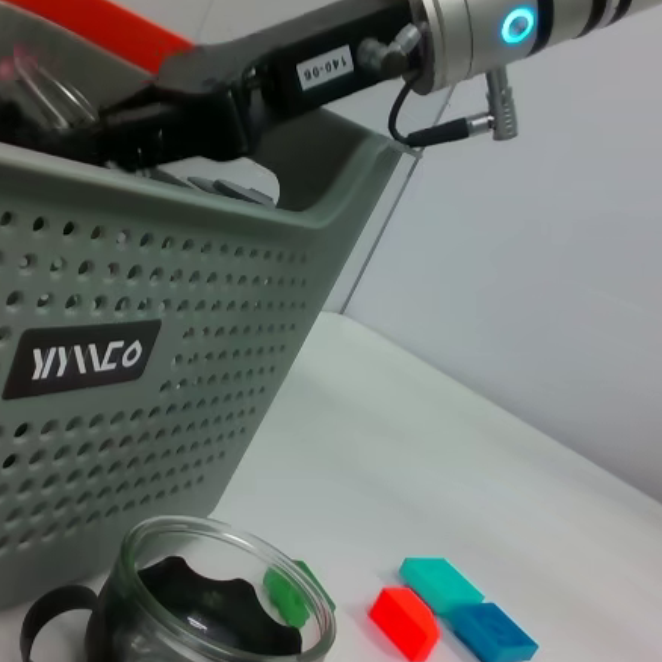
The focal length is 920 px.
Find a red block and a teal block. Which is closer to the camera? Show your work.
Red block: pixel (398, 611), depth: about 40.8 cm
Teal block: pixel (433, 579), depth: about 45.6 cm
Comparison: 40.8 < 45.6
Answer: red block
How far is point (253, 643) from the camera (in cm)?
31.0
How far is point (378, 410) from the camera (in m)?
0.723
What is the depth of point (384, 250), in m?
0.973
